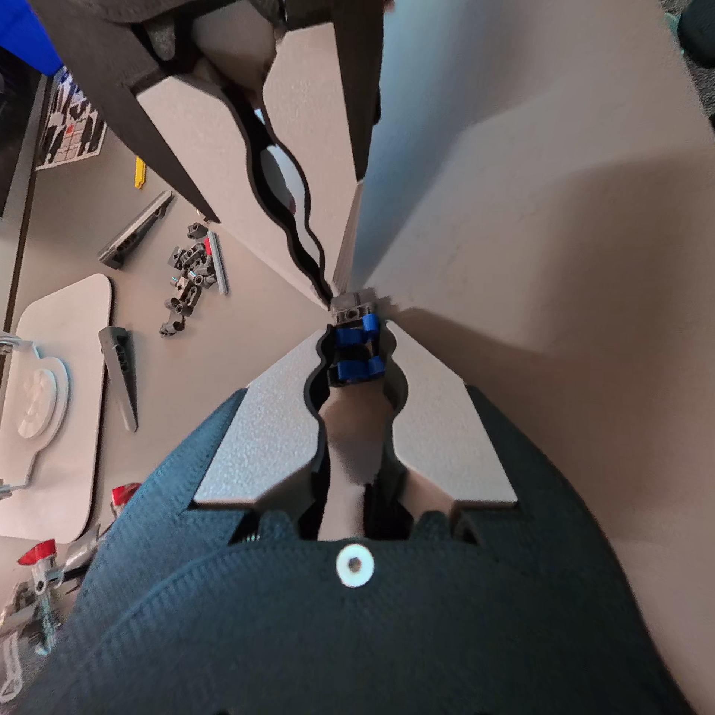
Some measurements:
> Taking 10 centimetres as the threshold, is the spot at column 580, row 122 beyond it from the camera? (Y/N)
Y
> The spot at column 695, row 70 and the spot at column 202, row 299: which is further from the camera?
spot at column 695, row 70
> Need depth of the spot at column 251, row 329 from the camera. In centimetres, please. Digits only.
19.5
> the spot at column 156, row 635 or the spot at column 288, row 288 nearer to camera
spot at column 156, row 635
> Depth of the spot at column 283, row 192 from the viewer? In centimetres, please. Digits only.
14.5
> Give the 3D distance separating the spot at column 283, row 192 and the spot at column 695, row 70. In centimetres, please. Digits only.
119.8
> I'm wondering how far the spot at column 580, row 122 is from the spot at column 251, row 329. In centimetres, please. Digits only.
20.1
